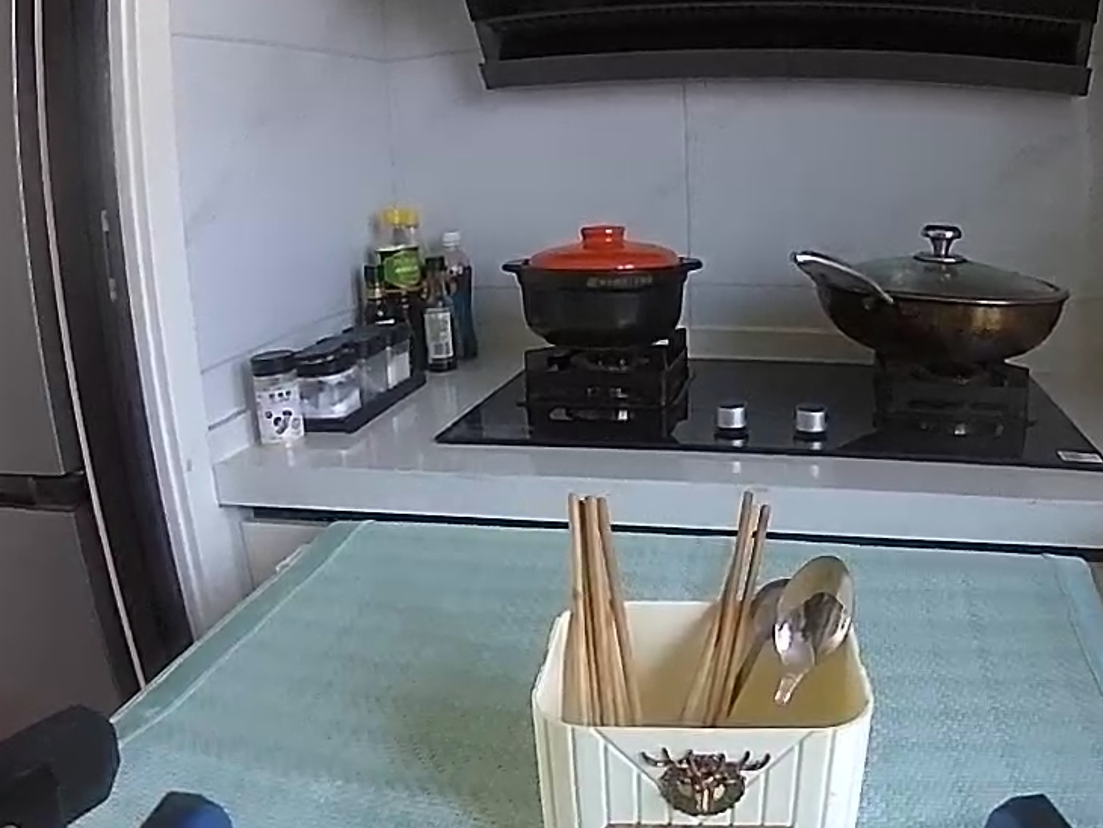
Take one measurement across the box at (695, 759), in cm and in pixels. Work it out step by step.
Real span ≈ 15.4 cm
Edge pixels: (538, 759), (865, 759)
Span in pixels = 865 - 538 = 327 px
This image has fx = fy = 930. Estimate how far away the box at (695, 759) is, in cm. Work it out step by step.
Depth = focal length × real span / span in pixels = 930 × 15.4 / 327 = 43.8 cm
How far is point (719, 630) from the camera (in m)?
0.512
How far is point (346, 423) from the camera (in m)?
1.107
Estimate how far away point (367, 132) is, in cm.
130.0
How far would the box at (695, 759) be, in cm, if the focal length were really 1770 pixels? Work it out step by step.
Depth = focal length × real span / span in pixels = 1770 × 15.4 / 327 = 83.4 cm
